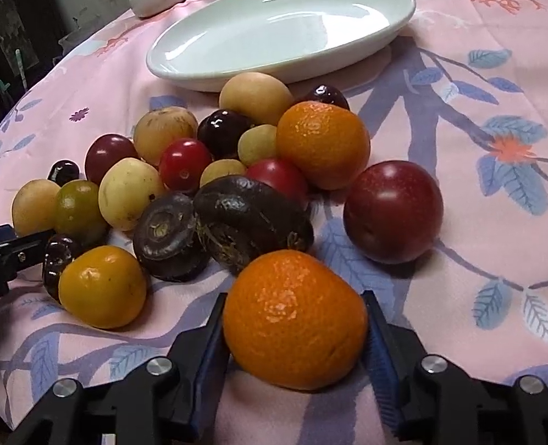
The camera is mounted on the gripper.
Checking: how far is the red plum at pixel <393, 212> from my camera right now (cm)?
11.2cm
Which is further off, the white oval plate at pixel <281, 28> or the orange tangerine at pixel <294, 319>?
the white oval plate
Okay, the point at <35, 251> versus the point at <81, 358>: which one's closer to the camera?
the point at <81, 358>
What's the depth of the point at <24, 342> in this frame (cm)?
12.4cm
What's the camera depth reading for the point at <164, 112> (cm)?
19.4cm
